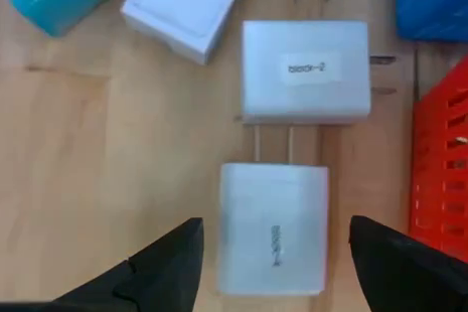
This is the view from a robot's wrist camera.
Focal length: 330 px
Operator: In standard pixel coordinates, does the white charger block at x=307, y=85 have a larger x-coordinate than the white plug block at x=184, y=21? Answer in JSON.
Robot: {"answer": "yes"}
Operator: Suppose the picture is drawn on a screen starting at its bottom row. Which shows up first, the white charger block at x=307, y=85 or the white plug block at x=184, y=21? Answer in JSON.
Robot: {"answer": "the white charger block"}
Operator: Does a rightward nudge carry the white charger block at x=307, y=85 away from the centre or toward the centre of the image? Answer in JSON.
Robot: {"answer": "away from the centre"}
